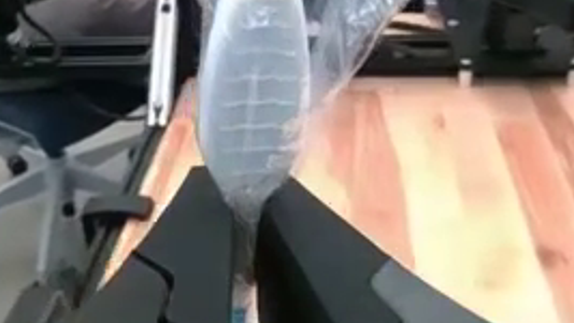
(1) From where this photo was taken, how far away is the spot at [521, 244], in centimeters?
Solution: 57.1 cm
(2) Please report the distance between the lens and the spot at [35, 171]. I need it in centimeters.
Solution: 192.4 cm
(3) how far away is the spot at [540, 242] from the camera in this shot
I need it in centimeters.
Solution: 57.1 cm
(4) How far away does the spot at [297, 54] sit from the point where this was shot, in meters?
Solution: 0.087 m
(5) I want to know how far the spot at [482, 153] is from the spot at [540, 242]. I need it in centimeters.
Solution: 12.2 cm
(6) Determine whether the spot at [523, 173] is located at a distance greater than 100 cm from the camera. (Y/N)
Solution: N
